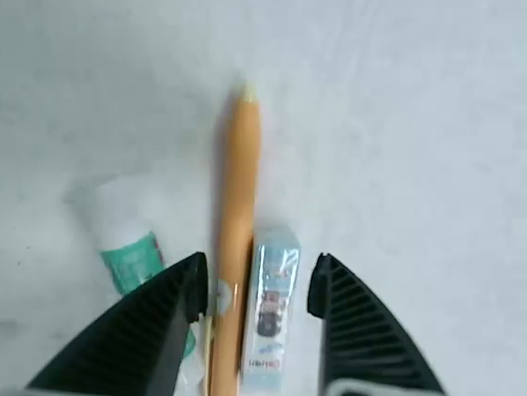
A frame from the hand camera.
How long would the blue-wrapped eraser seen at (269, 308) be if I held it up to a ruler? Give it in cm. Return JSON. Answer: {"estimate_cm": 6.2}
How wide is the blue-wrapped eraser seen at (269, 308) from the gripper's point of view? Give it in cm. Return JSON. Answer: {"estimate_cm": 1.5}
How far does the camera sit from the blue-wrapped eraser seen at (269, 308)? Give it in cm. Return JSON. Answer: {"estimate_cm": 15.2}
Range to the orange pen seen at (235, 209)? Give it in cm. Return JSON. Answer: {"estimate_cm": 14.9}
